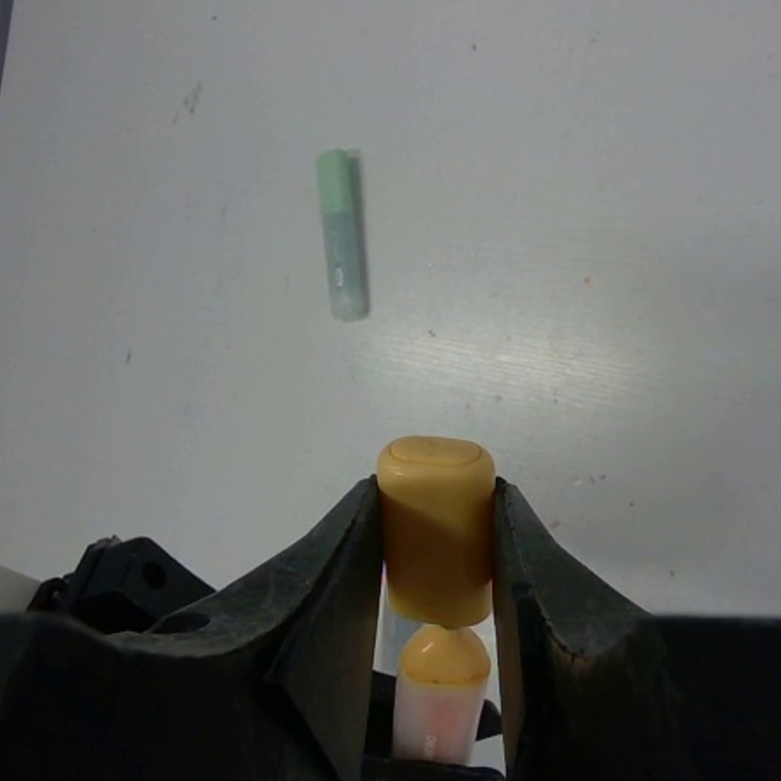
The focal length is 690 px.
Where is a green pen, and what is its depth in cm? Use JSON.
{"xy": [334, 164], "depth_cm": 47.6}
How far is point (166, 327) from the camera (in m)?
0.550
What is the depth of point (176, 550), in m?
0.534
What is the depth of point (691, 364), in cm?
39.3
